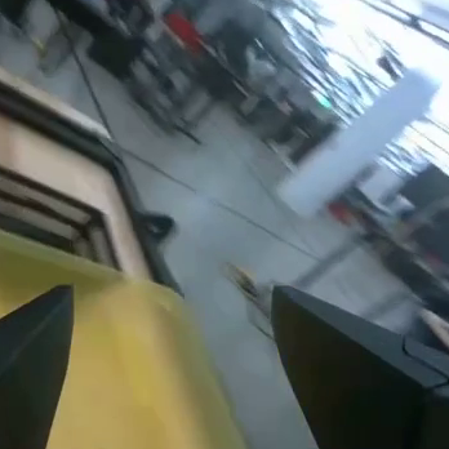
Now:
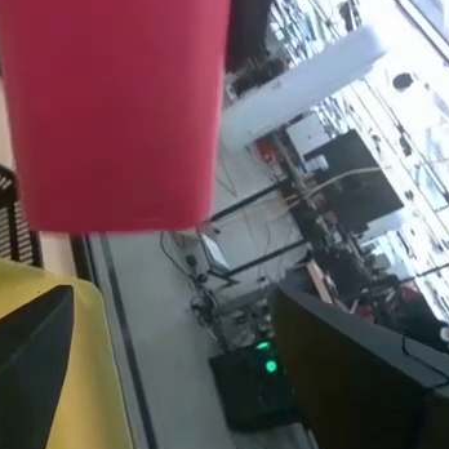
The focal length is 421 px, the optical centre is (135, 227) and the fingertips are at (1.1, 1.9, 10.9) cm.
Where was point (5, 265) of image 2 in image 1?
[89, 265]
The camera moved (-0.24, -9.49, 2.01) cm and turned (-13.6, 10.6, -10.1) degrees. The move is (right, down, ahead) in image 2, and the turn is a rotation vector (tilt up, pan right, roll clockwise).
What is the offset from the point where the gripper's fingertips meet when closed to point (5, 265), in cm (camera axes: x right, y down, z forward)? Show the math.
Match in image 1: (89, 265)
Lens distortion: small
Without the rotation = (89, 265) rotated by (13.6, -10.6, 10.1) degrees = (10, 148)
Shift in y = 148 - 265 = -117 px
Pixels from centre = 148 - 227 = -79 px
Depth = (focal length × move down - pixels from centre × move ahead) / shift = (421 × (-9.49) - (-79) × 2.01) / (-117) = (-3995.29 - (-158.79)) / (-117) = -3836.5 / (-117) = 32.8 cm
Right of the camera = (x - centre x) × depth / focal length = (5 - 135) × 32.8 / 421 = -10.1 cm
Down from the camera = (y - centre y) × depth / focal length = (265 - 227) × 32.8 / 421 = 3.0 cm
From the fingertips = (right, down, depth) - fingertips = (-10.1, 3.0, 32.8) - (1.1, 1.9, 10.9) = (-11.2, 1.1, 21.9) cm
Would closing now pinch that exact spot? no
